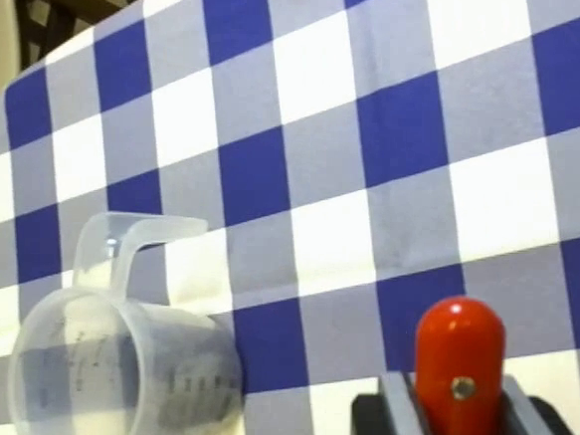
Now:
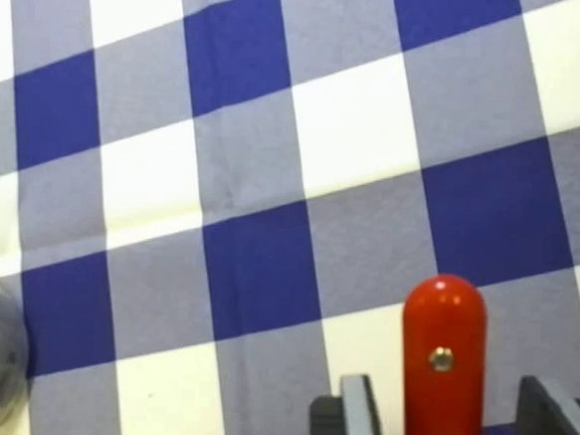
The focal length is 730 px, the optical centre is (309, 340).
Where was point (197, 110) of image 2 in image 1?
[370, 182]
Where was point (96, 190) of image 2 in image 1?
[289, 246]
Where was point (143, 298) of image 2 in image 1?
[329, 336]
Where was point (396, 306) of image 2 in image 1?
[537, 356]
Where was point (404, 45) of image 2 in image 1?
[547, 130]
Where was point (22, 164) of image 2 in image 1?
[228, 222]
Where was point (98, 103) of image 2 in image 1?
[288, 172]
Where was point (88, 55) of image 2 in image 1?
[277, 130]
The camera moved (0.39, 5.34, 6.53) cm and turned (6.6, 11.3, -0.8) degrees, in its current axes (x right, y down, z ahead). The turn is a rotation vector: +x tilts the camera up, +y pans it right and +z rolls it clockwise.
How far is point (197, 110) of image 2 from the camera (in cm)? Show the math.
In image 1: (370, 182)
Lens distortion: small
With the camera's turn undone = (370, 182) rotated by (-6.6, -11.3, 0.8) degrees = (227, 268)
Shift in y = 268 - 110 = 158 px
Pixels from centre = 268 - 340 = -72 px
Depth = (focal length * move down - pixels from centre * move ahead) / shift = (730 * 5.34 - (-72) * 6.53) / 158 = (3898.2 - (-470.16)) / 158 = 4368.36 / 158 = 27.6 cm
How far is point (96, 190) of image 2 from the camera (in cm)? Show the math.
In image 1: (289, 246)
Lens distortion: small
With the camera's turn undone = (289, 246) rotated by (-6.6, -11.3, 0.8) degrees = (144, 328)
Shift in y = 328 - 190 = 138 px
Pixels from centre = 328 - 340 = -12 px
Depth = (focal length * move down - pixels from centre * move ahead) / shift = (730 * 5.34 - (-12) * 6.53) / 138 = (3898.2 - (-78.36)) / 138 = 3976.56 / 138 = 28.8 cm
